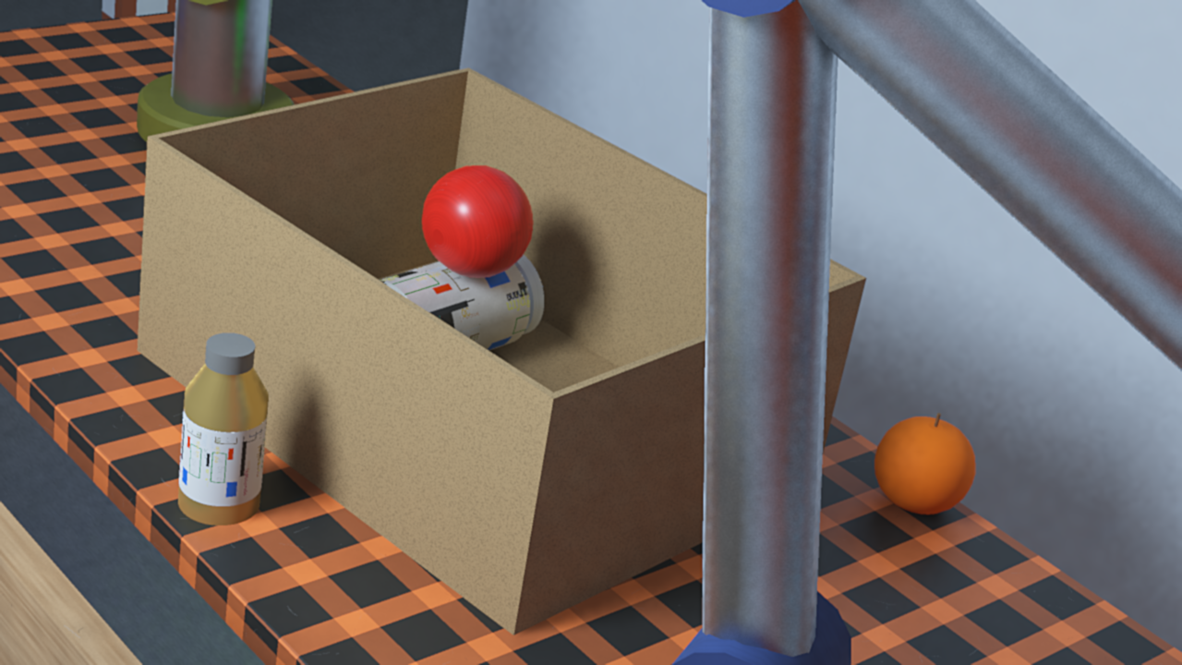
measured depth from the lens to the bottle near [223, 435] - 1.22 m
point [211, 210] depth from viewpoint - 1.31 m
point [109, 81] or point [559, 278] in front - point [559, 278]
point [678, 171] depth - 2.07 m
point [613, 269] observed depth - 1.48 m
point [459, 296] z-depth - 1.42 m
